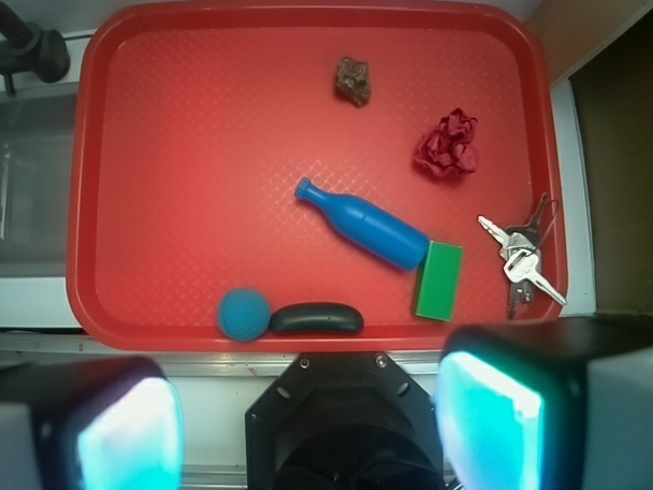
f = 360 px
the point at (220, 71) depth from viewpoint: 300 mm.
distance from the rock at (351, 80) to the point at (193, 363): 258 mm.
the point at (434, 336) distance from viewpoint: 277 mm.
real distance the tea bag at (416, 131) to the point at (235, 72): No tea bag visible.
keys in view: Yes.
